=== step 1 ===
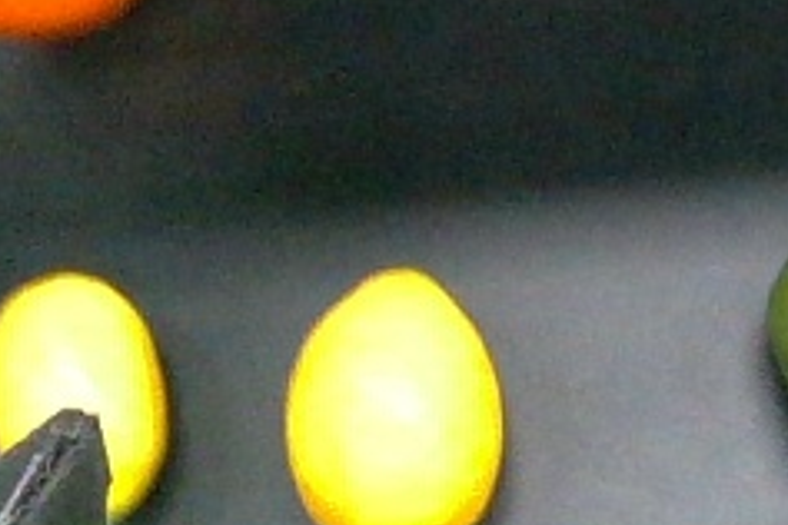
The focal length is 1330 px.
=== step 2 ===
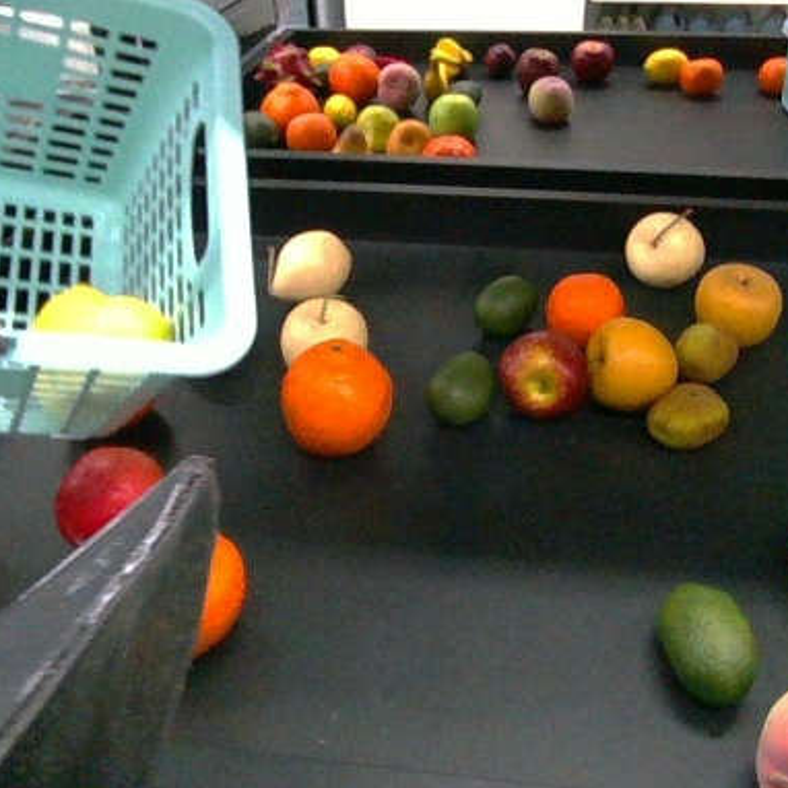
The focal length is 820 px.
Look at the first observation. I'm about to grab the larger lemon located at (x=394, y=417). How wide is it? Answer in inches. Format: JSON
{"answer_in": 3.0}

